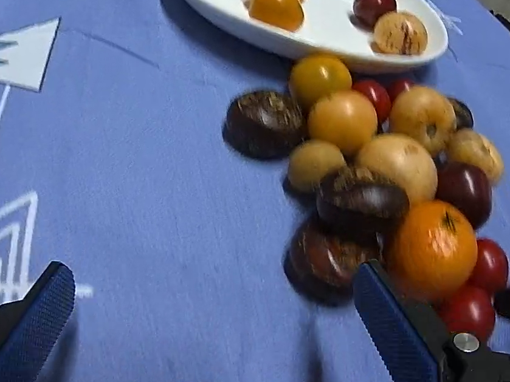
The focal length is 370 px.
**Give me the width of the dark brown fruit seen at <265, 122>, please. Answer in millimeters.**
42

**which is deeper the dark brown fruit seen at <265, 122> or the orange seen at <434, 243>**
dark brown fruit

